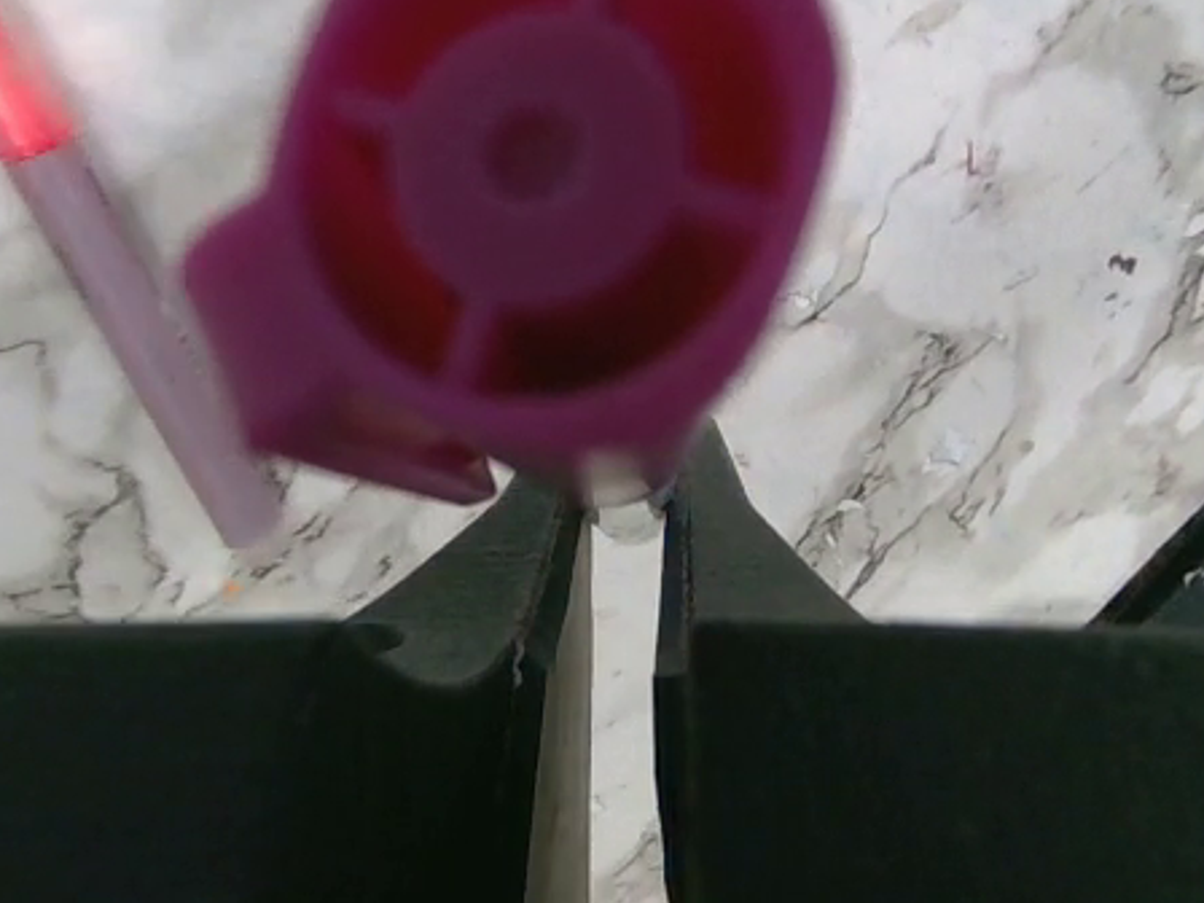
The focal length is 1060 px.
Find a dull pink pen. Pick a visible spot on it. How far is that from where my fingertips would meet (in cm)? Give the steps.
Where the fingertips would meet: pixel (640, 437), depth: about 14.9 cm
Dull pink pen: pixel (9, 95), depth: about 15.5 cm
Forward = object depth - fingertip depth = 15.5 - 14.9 = 0.6 cm
Right of the fingertips: about -9.4 cm
Down from the fingertips: about -5.0 cm
Straight-line distance = sqrt(forward^2 + right^2 + down^2) = sqrt(0.6^2 + (-9.4)^2 + (-5.0)^2) = 10.7 cm
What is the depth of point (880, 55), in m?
0.22
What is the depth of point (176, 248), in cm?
17.8
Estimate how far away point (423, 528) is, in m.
0.21
